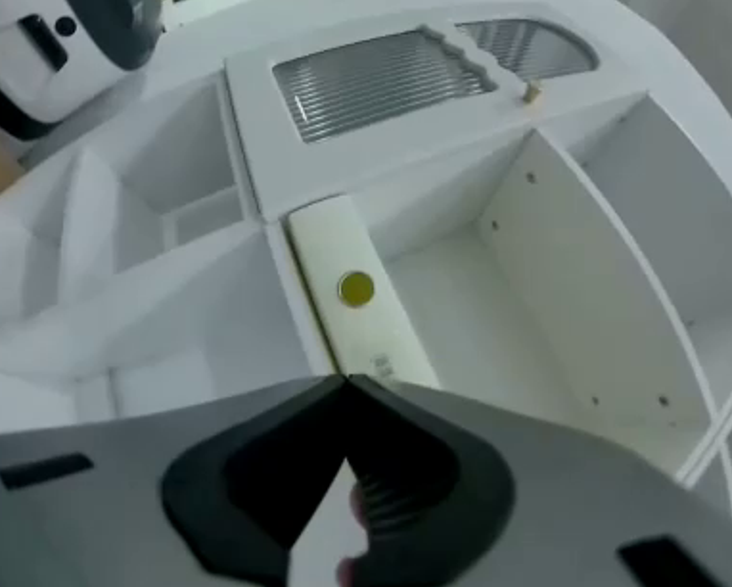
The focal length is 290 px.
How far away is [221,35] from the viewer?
71.8 centimetres

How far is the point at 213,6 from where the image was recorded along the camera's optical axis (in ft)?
9.476

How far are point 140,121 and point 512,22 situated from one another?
24.73 inches

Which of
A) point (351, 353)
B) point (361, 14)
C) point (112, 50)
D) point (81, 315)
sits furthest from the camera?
point (361, 14)

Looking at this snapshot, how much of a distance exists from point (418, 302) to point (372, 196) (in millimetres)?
226

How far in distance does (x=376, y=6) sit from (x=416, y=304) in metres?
1.084

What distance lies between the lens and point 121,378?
44.1 cm

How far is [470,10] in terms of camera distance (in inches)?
13.02

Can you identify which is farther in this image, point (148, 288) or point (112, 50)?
point (112, 50)

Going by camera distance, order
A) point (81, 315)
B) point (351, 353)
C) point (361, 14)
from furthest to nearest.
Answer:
point (361, 14), point (81, 315), point (351, 353)

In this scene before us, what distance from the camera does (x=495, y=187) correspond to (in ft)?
1.215

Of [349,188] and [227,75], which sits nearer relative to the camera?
[349,188]

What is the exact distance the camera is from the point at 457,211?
1.299 feet

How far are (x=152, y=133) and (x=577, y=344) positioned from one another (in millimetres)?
695

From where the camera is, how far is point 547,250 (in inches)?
13.65

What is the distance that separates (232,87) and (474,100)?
291mm

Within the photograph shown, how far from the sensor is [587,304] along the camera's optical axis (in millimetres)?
318

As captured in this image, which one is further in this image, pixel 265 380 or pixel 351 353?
pixel 265 380

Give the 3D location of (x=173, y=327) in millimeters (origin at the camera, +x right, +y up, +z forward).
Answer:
(-266, -56, 360)

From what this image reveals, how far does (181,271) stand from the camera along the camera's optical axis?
25.0 centimetres

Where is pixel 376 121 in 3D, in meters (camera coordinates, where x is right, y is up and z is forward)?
(0.013, 0.172, 0.259)

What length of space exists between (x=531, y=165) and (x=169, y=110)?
505 mm

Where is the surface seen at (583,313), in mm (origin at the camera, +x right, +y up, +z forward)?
(275, -35, 330)
